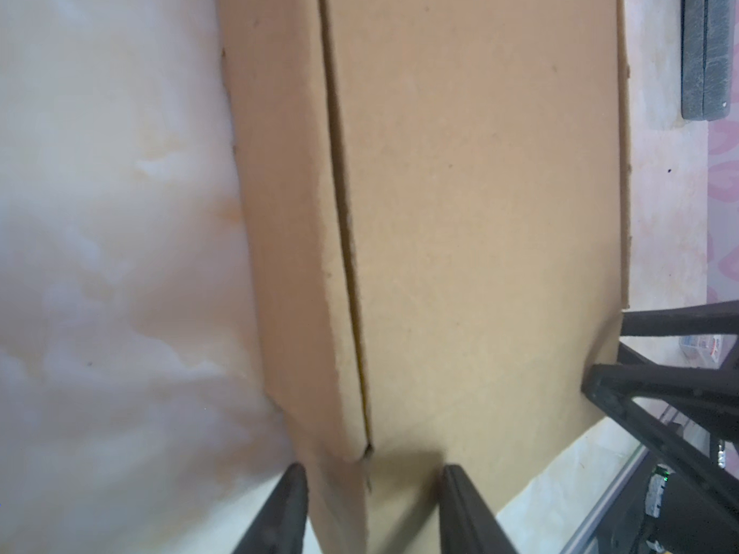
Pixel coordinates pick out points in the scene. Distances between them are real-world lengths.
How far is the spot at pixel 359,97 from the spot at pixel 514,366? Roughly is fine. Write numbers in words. Nine centimetres.
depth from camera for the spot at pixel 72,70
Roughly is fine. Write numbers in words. Nine centimetres.
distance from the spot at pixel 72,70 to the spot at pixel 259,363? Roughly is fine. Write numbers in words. Eight centimetres.
